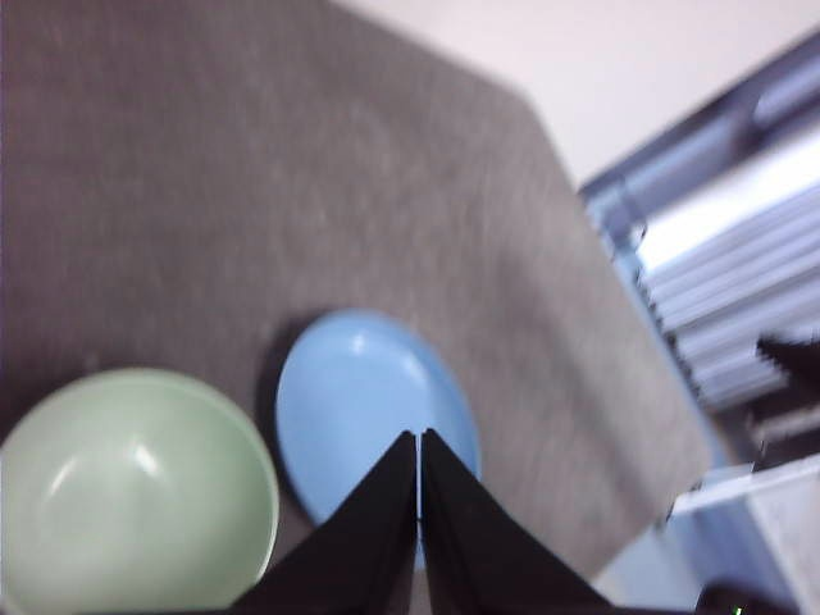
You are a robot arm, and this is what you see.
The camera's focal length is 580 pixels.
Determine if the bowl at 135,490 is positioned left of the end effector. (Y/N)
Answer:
Y
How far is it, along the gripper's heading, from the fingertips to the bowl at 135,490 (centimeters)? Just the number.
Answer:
16.8
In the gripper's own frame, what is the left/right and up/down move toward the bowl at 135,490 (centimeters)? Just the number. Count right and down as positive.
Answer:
[-16.1, 14.0]
